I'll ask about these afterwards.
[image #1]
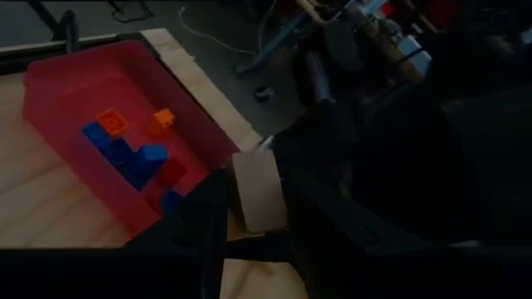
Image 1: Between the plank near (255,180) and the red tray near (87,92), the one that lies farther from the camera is the red tray.
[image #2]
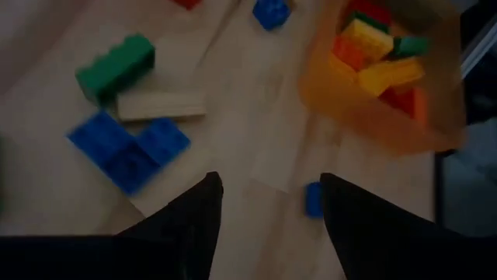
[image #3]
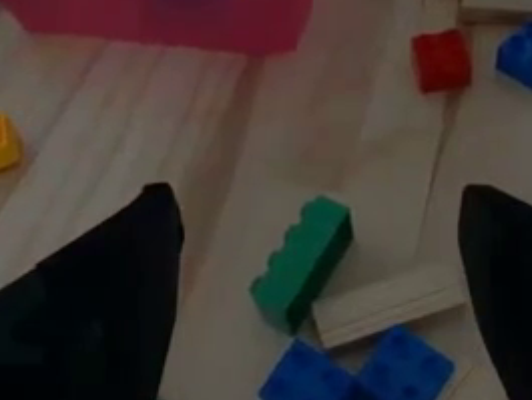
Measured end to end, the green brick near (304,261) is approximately 6.7 centimeters.
